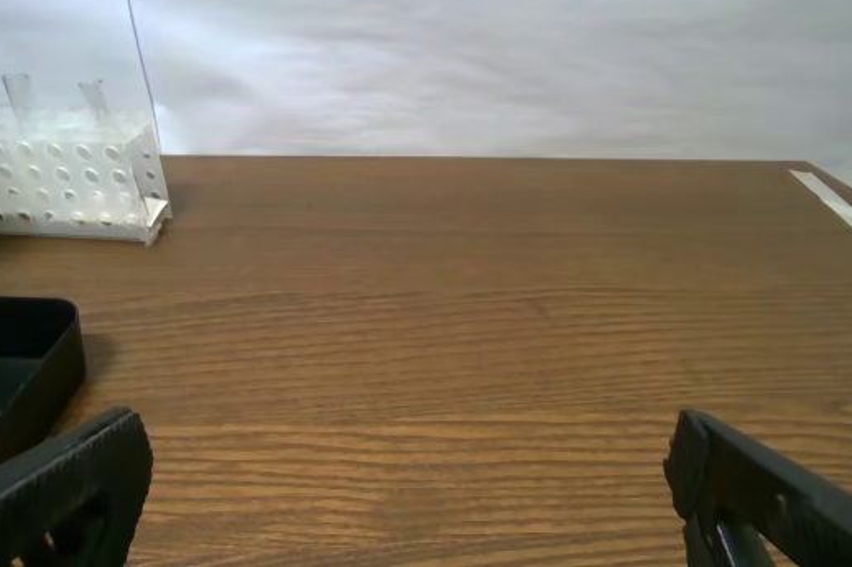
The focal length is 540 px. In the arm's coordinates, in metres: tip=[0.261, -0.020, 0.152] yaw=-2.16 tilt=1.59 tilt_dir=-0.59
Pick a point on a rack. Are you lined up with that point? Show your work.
Rack: at (40, 183)
Where the gripper would land if lowered vertically: below the picture
Gap right in the picture ~ -0.305 m
Gap up in the picture ~ 0.300 m
Picture right, in the arm's axes = (cos(yaw), sin(yaw)) = (cos(-2.16), sin(-2.16)) = (-0.556, -0.831)
Picture up, in the arm's axes = (-sin(yaw), cos(yaw)) = (0.831, -0.556)
Move = gap right * picture right + gap up * picture up = -0.305 * (-0.556, -0.831) + 0.300 * (0.831, -0.556) = (0.419, 0.087) m
Target = tip + move = (0.261, -0.020) + (0.419, 0.087) = (0.680, 0.067) m
Distance to move = sqrt(0.419**2 + 0.087**2) = 0.428 m
Lined up (within 0.02 m)? 0.428 >= 0.02, so no
